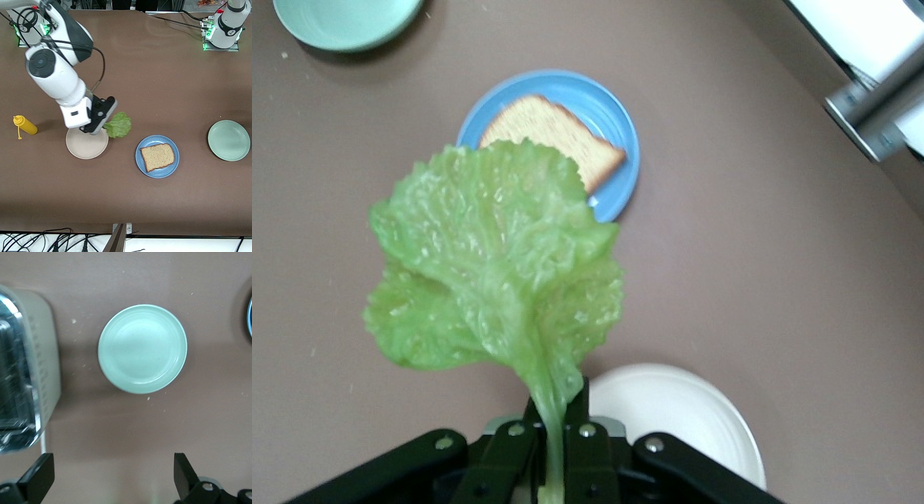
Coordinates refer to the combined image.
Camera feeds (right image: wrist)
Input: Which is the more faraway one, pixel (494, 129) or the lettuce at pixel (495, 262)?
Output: Pixel (494, 129)
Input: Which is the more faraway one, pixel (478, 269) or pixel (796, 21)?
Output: Pixel (796, 21)
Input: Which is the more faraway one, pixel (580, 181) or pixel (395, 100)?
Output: Pixel (395, 100)
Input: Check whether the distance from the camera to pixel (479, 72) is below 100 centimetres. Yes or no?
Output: Yes
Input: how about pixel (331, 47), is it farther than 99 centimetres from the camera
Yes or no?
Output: No
